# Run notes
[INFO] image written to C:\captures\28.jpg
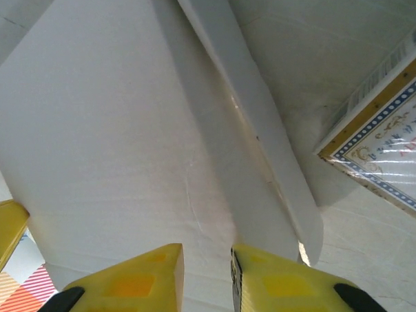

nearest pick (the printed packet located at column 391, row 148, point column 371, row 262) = printed packet located at column 391, row 148
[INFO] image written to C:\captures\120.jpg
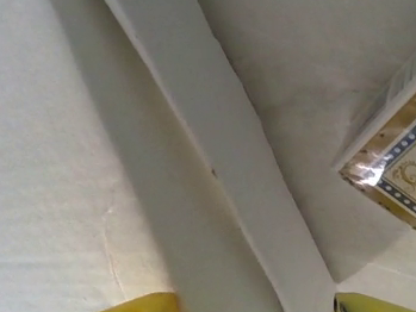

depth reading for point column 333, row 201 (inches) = 5
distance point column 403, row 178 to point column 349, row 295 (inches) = 1
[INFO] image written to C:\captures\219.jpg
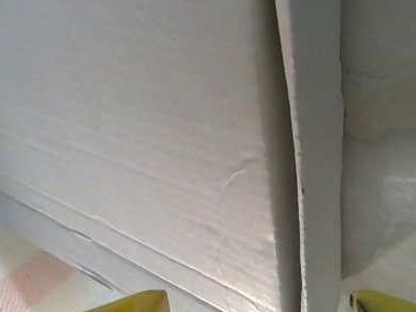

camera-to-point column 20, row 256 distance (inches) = 14
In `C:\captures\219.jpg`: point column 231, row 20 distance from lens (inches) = 3
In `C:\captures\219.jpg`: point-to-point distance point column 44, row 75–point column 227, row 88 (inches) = 3
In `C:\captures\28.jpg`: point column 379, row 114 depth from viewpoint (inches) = 3
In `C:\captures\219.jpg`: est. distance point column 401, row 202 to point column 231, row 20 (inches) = 3
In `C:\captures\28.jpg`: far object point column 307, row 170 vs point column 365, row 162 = point column 307, row 170
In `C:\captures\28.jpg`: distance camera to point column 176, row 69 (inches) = 4
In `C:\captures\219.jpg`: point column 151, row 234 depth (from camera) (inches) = 6
